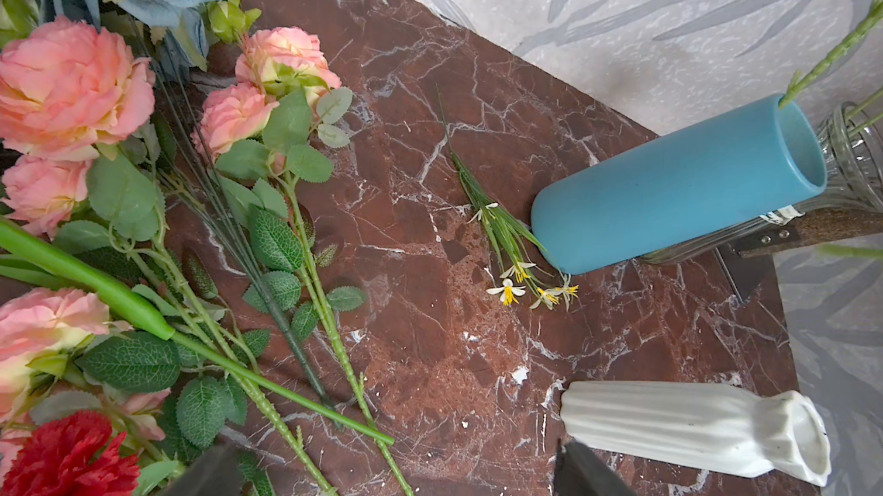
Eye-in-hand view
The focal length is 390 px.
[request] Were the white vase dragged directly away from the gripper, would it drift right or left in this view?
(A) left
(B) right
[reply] B
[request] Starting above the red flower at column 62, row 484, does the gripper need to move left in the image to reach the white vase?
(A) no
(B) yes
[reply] A
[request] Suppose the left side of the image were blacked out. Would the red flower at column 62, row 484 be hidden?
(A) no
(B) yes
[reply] B
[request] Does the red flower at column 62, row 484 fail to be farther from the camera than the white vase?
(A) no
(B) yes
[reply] B
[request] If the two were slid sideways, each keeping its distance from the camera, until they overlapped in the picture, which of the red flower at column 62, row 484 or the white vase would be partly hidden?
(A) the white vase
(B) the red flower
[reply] A
